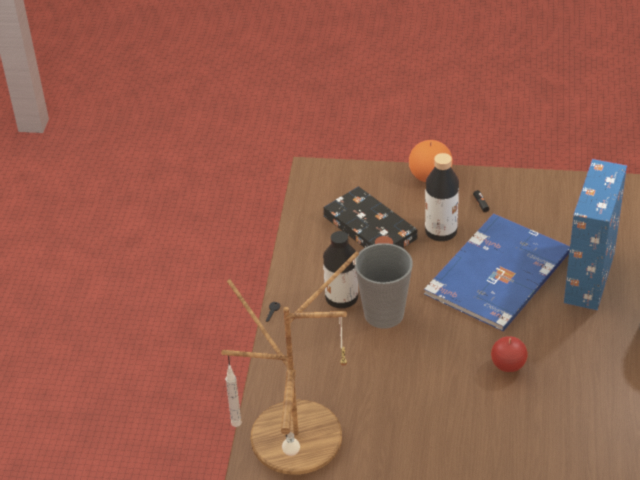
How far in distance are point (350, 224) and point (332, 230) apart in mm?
44

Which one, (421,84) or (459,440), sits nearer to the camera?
(459,440)

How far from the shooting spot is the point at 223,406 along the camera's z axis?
130.53 inches

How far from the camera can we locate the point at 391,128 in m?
4.03

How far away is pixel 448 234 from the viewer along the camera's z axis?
103.07 inches

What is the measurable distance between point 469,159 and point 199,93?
2.725 ft

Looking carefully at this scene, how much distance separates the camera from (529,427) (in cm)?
230.4

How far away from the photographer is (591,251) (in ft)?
7.87

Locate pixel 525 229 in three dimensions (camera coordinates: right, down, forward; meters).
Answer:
(0.376, -0.019, 2.623)

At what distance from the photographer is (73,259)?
12.119ft

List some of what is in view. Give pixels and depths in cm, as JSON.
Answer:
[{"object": "book", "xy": [497, 272], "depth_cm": 254.5}, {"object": "bottle", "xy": [346, 281], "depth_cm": 246.9}]

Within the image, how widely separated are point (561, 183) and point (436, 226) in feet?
0.95

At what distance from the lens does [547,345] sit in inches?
95.71

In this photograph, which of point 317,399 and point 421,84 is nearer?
point 317,399

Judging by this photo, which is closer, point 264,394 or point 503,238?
point 264,394

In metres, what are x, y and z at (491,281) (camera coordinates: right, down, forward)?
(0.302, 0.073, 2.529)

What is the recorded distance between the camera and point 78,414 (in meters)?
3.31

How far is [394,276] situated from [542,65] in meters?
2.10
